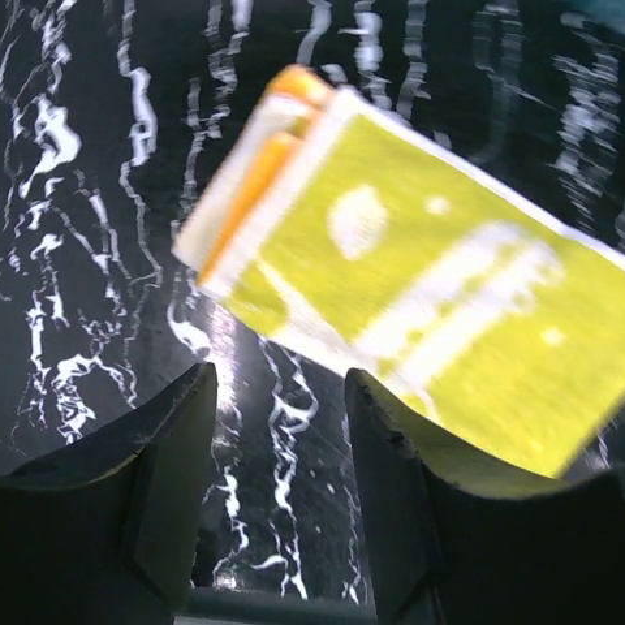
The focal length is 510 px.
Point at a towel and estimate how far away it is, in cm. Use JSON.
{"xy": [358, 244], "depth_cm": 27.3}
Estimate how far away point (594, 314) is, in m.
0.267
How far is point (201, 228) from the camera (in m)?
0.280
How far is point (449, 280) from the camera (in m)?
0.273
